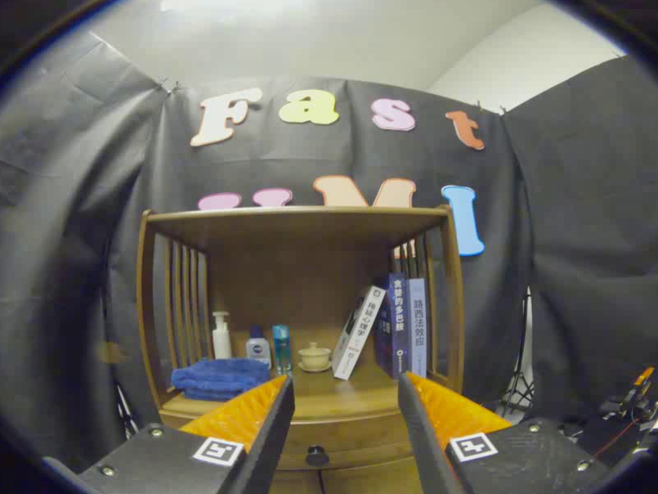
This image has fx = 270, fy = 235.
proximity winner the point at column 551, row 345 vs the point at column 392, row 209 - The point at column 392, row 209.
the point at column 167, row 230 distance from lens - 46.0 centimetres.
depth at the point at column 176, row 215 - 40.8 centimetres.
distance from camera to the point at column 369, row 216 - 47.0 centimetres.
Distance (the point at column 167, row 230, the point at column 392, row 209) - 42.8 centimetres.
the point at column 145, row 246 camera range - 38.8 centimetres.
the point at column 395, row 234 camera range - 60.8 centimetres.
